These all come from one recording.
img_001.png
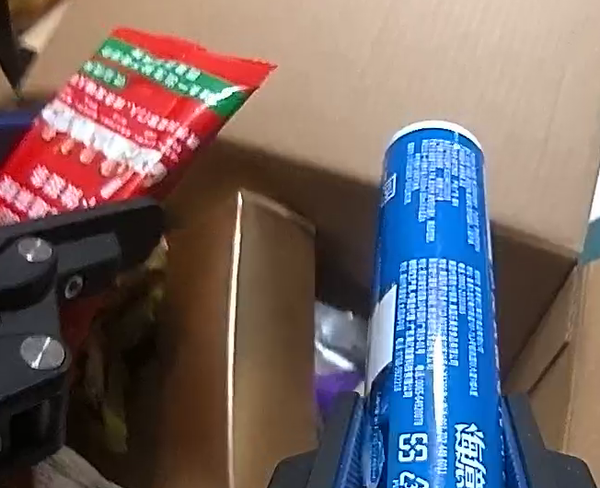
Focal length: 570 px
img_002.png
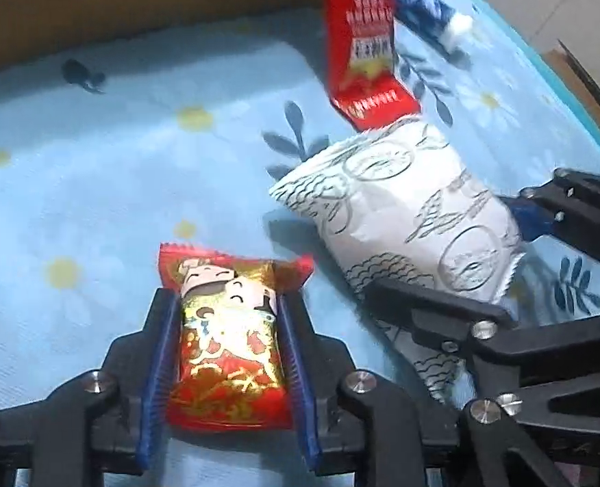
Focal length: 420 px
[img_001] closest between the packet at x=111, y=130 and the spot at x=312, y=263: the packet at x=111, y=130
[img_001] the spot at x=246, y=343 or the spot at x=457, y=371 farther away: the spot at x=246, y=343
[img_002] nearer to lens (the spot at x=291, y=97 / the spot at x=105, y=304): the spot at x=105, y=304
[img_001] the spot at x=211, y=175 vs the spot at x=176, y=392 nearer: the spot at x=176, y=392
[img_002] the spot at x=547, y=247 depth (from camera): 22.3 cm
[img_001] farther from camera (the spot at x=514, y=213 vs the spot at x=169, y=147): the spot at x=514, y=213
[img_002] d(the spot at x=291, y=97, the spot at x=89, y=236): 11.8 cm
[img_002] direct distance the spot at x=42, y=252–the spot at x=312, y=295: 10.0 cm
